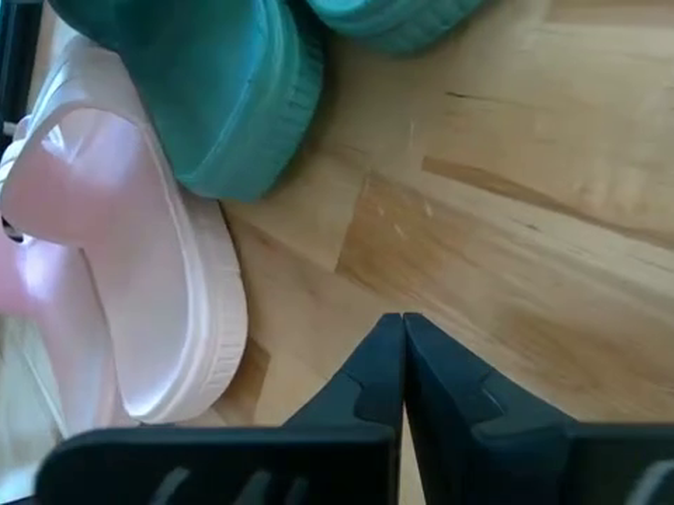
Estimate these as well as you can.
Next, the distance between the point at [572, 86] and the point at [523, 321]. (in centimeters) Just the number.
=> 6.2
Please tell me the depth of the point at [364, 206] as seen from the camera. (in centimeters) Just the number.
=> 15.9
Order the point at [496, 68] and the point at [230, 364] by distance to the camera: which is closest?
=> point at [496, 68]
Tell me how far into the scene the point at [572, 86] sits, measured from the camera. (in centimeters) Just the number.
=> 11.3
